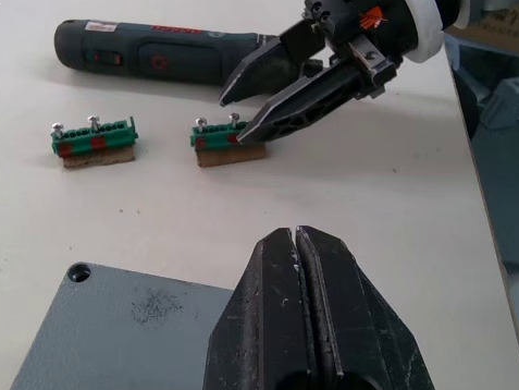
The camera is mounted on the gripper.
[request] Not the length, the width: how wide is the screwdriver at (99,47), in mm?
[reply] About 33 millimetres
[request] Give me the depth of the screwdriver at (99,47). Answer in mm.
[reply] About 282 millimetres
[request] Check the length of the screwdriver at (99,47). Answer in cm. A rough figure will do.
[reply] About 12 centimetres
